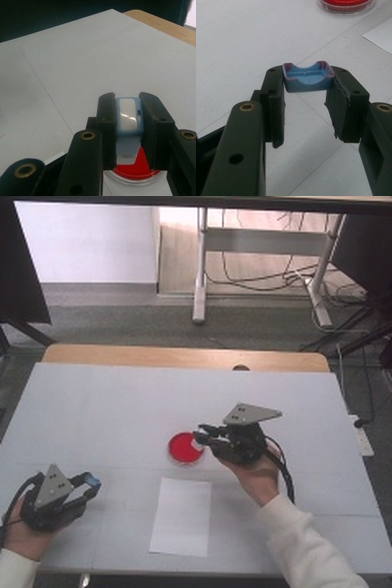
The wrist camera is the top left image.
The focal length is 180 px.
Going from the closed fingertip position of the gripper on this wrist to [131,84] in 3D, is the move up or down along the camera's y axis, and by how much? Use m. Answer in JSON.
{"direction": "up", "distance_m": 0.029}

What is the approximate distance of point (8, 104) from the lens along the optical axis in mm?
287

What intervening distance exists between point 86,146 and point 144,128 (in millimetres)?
33

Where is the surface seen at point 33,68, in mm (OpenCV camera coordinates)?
(-124, -58, 353)

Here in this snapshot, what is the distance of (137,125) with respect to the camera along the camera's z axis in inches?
3.36

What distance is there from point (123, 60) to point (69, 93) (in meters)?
0.124

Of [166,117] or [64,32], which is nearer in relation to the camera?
[166,117]

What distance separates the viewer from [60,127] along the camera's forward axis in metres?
0.244

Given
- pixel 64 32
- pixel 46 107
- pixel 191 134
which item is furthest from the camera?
pixel 64 32

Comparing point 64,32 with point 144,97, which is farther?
point 64,32

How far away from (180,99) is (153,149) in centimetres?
20.6

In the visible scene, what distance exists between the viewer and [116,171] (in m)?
0.178

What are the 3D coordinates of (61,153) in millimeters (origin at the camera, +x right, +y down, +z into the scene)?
(-43, 66, 217)

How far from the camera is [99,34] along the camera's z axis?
1.392 feet

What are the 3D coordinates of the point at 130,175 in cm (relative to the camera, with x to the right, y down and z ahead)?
(3.2, 7.6, 17.3)

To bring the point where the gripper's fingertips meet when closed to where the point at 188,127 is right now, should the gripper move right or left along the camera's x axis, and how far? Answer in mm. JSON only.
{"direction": "right", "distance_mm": 99}

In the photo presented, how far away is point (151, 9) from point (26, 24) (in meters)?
0.868

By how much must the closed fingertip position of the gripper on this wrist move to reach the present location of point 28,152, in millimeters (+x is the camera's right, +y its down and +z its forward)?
(-101, 60, 112)

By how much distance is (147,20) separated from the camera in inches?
19.69

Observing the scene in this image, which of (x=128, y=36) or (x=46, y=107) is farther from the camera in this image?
(x=128, y=36)

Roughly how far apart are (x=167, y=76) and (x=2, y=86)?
0.937ft

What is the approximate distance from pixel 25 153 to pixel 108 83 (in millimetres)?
159

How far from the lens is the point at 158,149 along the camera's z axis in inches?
2.90

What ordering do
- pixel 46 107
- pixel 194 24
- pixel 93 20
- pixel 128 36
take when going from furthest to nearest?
pixel 194 24 > pixel 93 20 > pixel 128 36 > pixel 46 107

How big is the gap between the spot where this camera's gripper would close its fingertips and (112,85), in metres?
0.183

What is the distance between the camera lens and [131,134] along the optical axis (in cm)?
8.5

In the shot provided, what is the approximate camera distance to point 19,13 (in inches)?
41.90
